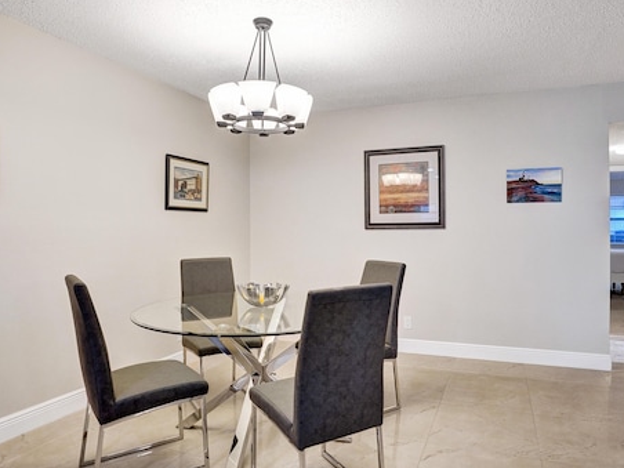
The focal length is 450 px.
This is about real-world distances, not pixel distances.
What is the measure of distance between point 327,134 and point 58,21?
255 cm

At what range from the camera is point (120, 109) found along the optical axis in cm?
331

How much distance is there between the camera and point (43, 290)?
2.79m

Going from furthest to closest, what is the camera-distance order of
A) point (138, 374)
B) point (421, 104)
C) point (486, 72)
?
point (421, 104)
point (486, 72)
point (138, 374)

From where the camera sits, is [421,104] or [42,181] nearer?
[42,181]

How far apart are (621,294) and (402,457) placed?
6827mm

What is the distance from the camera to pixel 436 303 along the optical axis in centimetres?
416

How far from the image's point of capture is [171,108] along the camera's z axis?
12.4 ft

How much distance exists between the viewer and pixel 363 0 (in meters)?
2.30

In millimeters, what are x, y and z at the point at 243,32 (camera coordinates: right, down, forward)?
(-415, -1233, 2706)

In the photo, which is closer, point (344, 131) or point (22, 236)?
point (22, 236)

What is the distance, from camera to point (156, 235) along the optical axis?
3.63 metres

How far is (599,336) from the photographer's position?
3655 millimetres

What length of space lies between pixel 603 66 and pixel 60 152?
3843 millimetres

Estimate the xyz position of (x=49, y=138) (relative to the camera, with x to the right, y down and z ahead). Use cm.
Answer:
(-162, -59, 281)

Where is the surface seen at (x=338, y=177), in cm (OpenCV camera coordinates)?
(28, -58, 451)

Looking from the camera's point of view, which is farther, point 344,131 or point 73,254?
point 344,131

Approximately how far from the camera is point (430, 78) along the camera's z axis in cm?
350

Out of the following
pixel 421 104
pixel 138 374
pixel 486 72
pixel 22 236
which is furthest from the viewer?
pixel 421 104

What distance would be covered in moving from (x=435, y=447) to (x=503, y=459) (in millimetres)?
340

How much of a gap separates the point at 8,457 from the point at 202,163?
8.35 feet

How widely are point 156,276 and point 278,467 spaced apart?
1918 millimetres

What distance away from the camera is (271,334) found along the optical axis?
1992 mm
